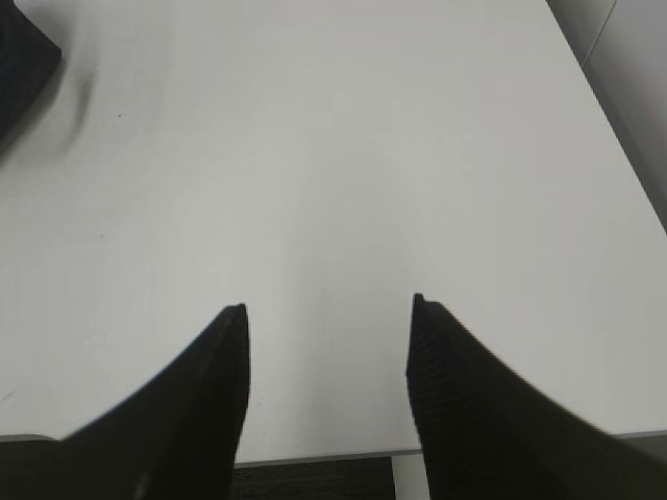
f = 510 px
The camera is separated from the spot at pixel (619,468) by 6.1 cm.
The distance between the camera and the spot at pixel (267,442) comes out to 31.0 cm.
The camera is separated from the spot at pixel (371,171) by 42.3 cm.
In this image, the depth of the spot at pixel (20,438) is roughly 30.9 cm.
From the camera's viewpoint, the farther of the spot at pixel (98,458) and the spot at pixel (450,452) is the spot at pixel (450,452).
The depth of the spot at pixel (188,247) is 38.1 cm.
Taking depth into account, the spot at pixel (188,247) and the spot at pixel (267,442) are 15.2 cm apart.
